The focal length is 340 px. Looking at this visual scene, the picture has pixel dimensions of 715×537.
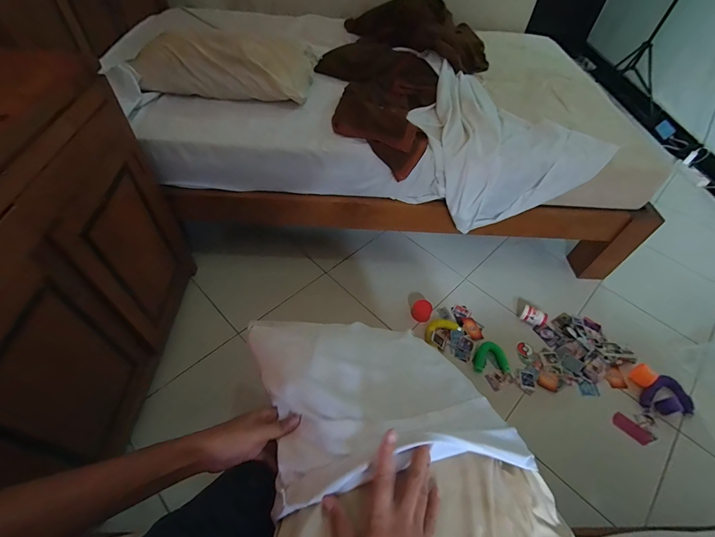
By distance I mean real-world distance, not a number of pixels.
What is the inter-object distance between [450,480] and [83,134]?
93.7cm

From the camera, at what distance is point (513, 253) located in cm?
153.2

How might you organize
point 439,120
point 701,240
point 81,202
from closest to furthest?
point 81,202, point 439,120, point 701,240

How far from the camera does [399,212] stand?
3.906 feet

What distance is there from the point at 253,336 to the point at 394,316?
79.6 centimetres

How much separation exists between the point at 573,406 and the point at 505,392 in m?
0.226

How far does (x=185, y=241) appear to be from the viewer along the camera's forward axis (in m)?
1.320

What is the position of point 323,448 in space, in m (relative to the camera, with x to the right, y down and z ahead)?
(-0.039, 0.206, 0.395)

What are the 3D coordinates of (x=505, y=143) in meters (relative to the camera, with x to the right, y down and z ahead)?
(0.471, -0.395, 1.091)

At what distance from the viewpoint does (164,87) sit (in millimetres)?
1129

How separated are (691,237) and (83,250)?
2565 mm

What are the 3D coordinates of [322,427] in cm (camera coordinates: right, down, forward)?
(-4.2, 19.0, 41.1)

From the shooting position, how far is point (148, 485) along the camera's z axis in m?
0.368

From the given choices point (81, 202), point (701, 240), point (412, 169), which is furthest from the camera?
point (701, 240)

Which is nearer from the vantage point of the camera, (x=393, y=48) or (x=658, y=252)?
(x=393, y=48)

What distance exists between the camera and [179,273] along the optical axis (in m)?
1.288

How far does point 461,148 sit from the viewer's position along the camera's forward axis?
1072 mm

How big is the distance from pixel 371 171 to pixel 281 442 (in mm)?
854

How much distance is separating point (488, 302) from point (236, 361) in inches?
38.15

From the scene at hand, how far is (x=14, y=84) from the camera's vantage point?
64.1 centimetres

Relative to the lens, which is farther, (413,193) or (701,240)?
(701,240)

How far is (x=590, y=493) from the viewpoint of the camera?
0.972 metres
